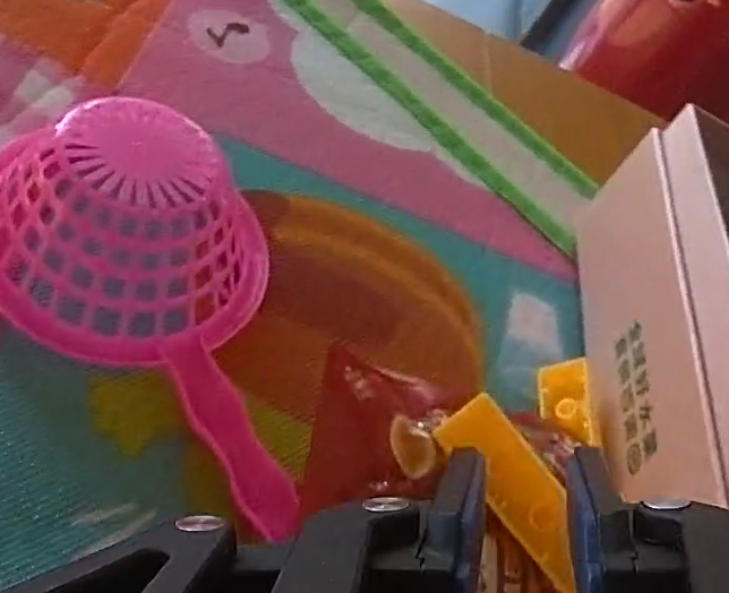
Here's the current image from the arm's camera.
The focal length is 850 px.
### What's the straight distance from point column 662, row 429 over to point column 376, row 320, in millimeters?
My estimate is 86 mm.

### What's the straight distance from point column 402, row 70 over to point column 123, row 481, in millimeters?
My estimate is 216 mm.

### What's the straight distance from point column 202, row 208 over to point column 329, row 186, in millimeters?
My estimate is 78 mm.

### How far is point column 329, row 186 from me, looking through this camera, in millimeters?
Estimated at 272 mm.

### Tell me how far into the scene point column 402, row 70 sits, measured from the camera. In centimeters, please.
Around 33.7 cm.

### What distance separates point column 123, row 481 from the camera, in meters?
Approximately 0.181 m.

